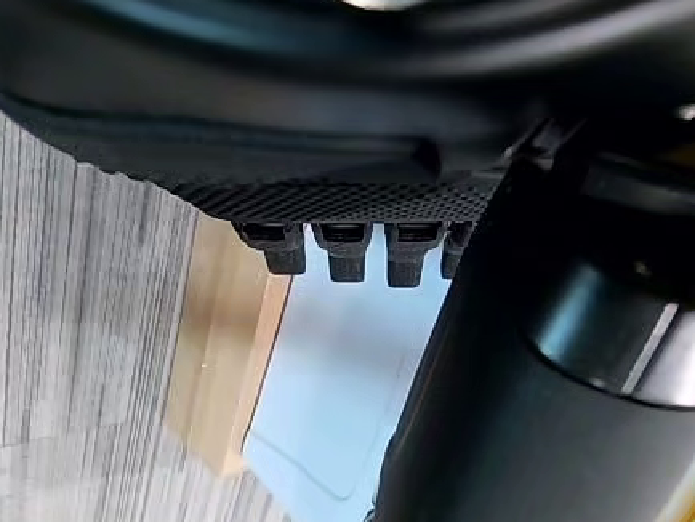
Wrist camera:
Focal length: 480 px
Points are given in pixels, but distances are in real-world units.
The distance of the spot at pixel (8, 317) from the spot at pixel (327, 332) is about 40.7 centimeters.
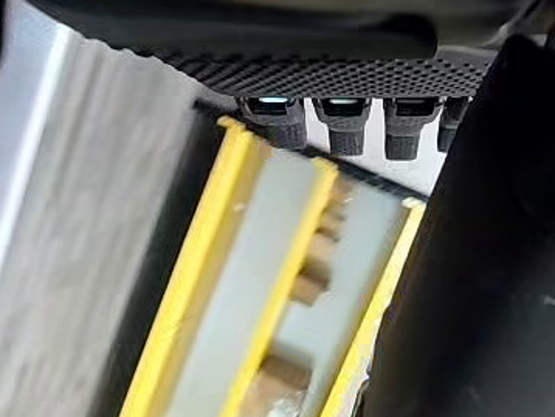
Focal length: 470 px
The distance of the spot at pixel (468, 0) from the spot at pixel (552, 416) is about 5.3 centimeters.
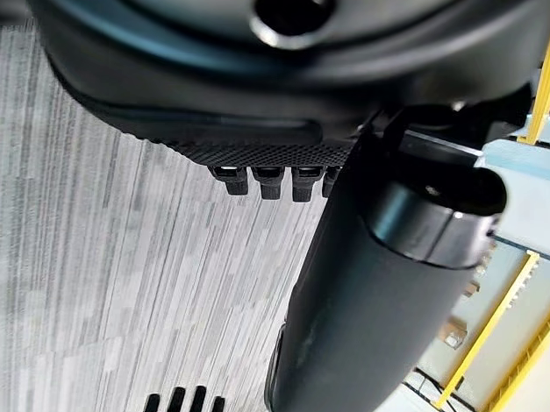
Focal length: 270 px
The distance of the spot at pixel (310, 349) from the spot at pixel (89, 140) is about 61.4 centimeters.
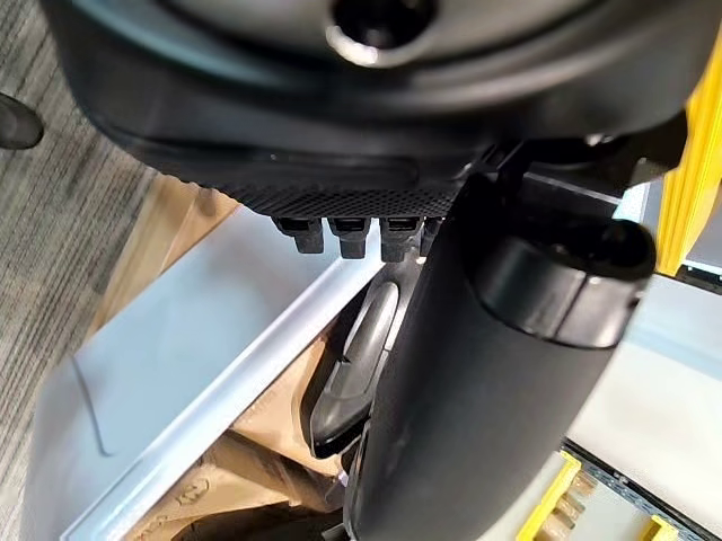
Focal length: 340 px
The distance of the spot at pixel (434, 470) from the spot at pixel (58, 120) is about 65.0 centimeters.
